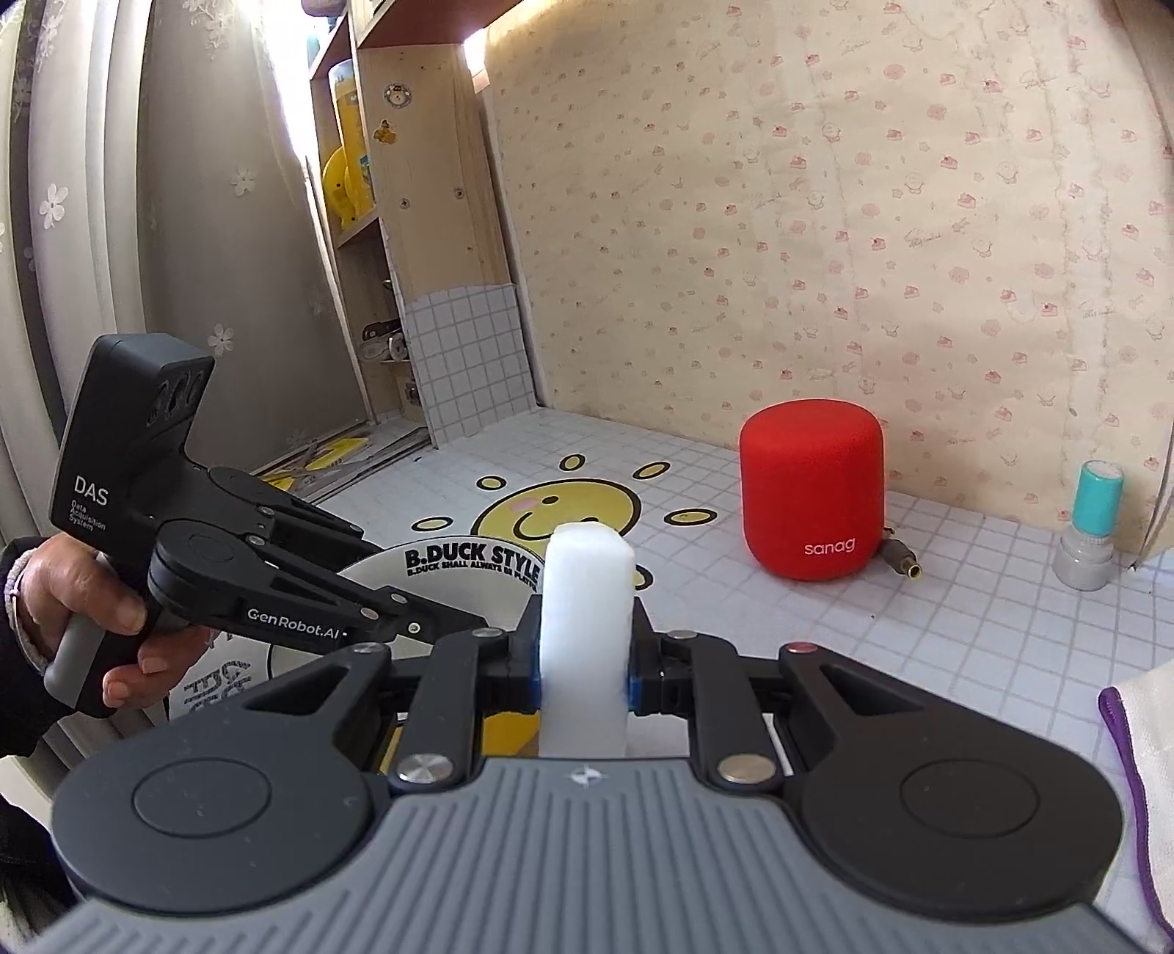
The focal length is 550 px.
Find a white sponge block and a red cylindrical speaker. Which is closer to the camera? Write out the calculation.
White sponge block: pixel (588, 577), depth ≈ 9.9 cm
Red cylindrical speaker: pixel (813, 459), depth ≈ 23.9 cm
Comparison: 9.9 < 23.9
Closer: white sponge block
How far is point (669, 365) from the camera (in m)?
0.465
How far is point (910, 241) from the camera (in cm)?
25.5
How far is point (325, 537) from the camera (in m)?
0.239
